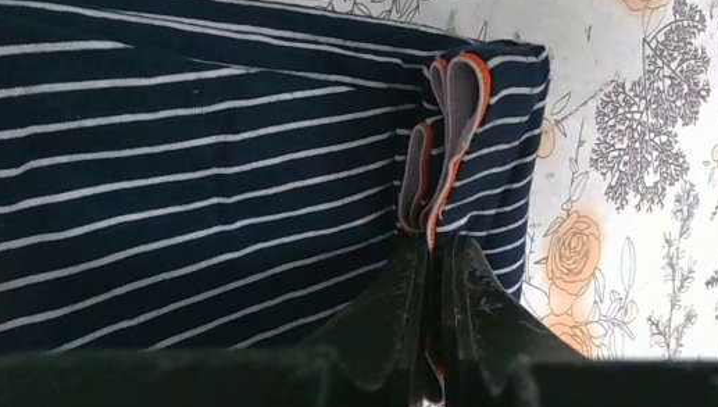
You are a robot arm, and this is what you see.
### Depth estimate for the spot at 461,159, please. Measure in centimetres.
That's 13.1 centimetres.

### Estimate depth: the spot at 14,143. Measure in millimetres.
Looks like 117 millimetres.

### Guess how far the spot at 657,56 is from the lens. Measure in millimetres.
201 millimetres.

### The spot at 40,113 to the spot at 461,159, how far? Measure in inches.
Approximately 3.2 inches.

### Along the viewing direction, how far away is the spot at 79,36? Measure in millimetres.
The camera is 119 millimetres from the spot at 79,36.

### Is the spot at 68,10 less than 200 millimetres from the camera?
Yes

